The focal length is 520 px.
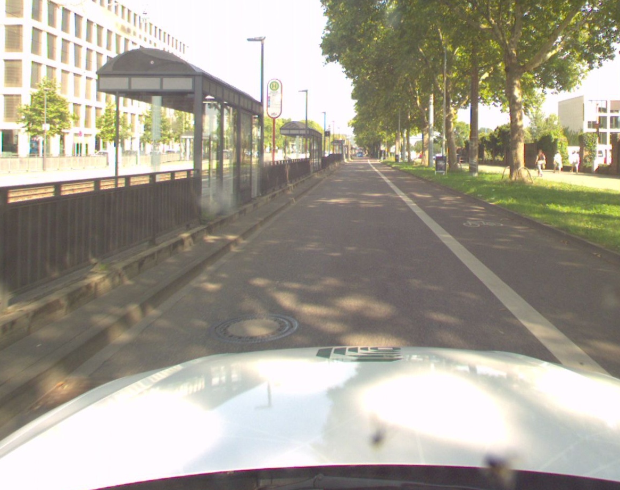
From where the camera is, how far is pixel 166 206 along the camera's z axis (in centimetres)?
740

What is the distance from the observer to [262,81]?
15.0 meters

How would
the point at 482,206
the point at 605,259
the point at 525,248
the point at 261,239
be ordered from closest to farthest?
the point at 605,259 < the point at 525,248 < the point at 261,239 < the point at 482,206

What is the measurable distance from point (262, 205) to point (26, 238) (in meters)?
9.28

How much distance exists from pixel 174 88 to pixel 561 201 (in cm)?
1017

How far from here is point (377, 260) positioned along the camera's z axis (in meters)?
7.30

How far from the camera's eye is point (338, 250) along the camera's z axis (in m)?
8.11

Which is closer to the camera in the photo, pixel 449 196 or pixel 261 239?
pixel 261 239

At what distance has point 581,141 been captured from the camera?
33.9 meters

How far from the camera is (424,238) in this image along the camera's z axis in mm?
8938

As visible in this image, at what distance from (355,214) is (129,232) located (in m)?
7.14

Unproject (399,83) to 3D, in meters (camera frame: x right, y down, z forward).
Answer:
(8.52, -14.80, 46.20)

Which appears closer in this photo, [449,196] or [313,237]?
[313,237]

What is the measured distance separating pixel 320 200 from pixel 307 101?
12.5 metres

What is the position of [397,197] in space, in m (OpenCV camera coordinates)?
(3.05, -1.60, 17.41)

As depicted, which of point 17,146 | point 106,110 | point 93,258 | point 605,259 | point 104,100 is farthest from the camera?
point 104,100

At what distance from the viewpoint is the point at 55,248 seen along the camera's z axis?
193 inches

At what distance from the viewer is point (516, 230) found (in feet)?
31.4

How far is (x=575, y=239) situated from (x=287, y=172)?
12476 millimetres

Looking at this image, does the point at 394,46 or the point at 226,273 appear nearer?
the point at 226,273

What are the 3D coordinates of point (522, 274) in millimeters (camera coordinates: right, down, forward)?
(2638, 354, 6343)

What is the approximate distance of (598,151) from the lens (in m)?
33.4

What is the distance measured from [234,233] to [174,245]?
2.07 m
